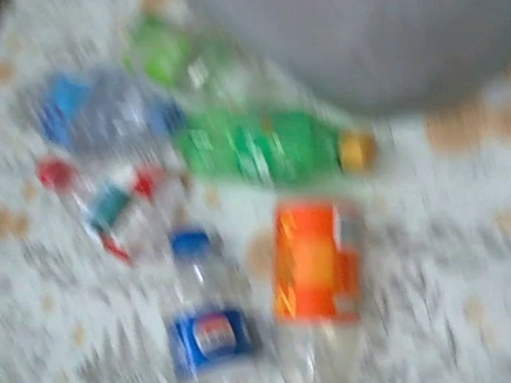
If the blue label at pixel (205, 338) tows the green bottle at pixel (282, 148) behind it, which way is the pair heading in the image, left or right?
left
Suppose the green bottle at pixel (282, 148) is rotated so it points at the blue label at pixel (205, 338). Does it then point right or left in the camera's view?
left
